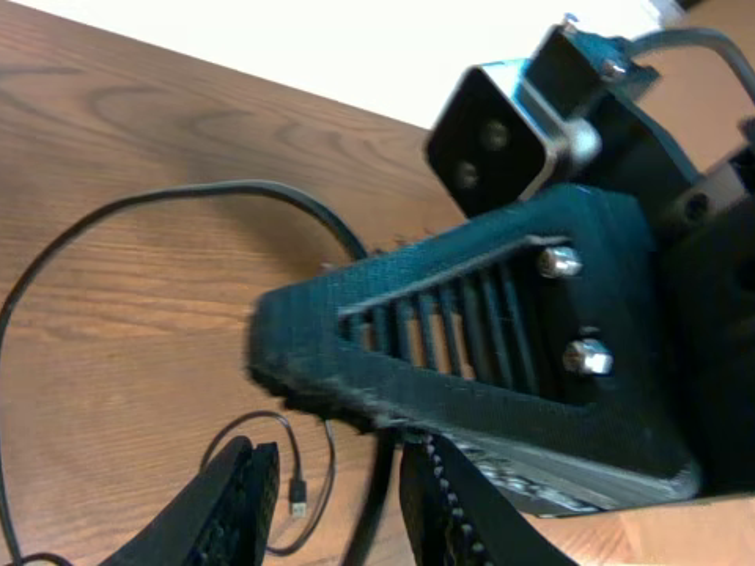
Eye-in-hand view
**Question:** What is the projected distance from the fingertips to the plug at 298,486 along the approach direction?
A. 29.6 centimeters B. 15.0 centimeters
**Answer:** A

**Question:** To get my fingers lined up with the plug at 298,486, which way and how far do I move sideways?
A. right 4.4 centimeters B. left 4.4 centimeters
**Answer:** B

